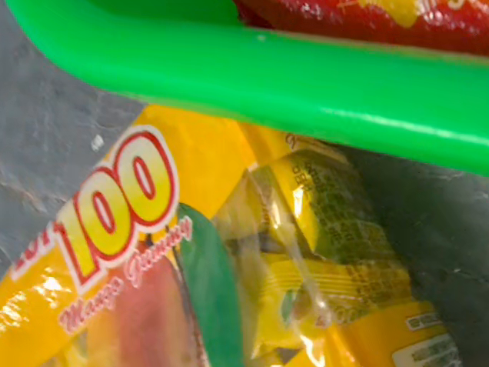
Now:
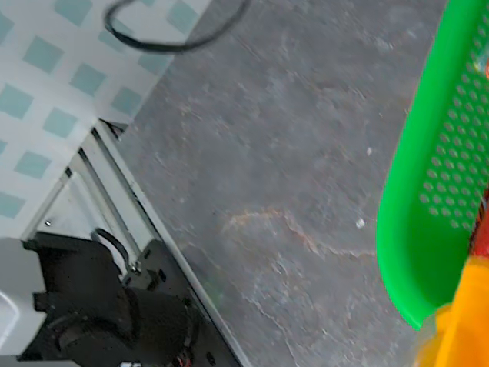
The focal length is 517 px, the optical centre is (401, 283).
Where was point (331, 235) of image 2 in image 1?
[60, 176]
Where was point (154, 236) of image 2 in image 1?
out of view
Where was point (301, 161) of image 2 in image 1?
out of view
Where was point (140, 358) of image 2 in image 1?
out of view
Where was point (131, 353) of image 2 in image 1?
out of view
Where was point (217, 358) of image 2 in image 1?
out of view
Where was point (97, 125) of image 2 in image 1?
out of view
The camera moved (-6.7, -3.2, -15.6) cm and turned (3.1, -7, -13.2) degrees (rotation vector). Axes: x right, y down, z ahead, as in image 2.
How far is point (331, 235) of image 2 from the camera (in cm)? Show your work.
Match in image 1: (60, 176)
Lens distortion: small, but non-square pixels can throw off triangulation
Estimated depth ≈ 43.9 cm
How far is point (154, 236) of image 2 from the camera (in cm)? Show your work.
Match in image 1: out of view, so can't triangulate
Estimated depth ≈ 54.8 cm
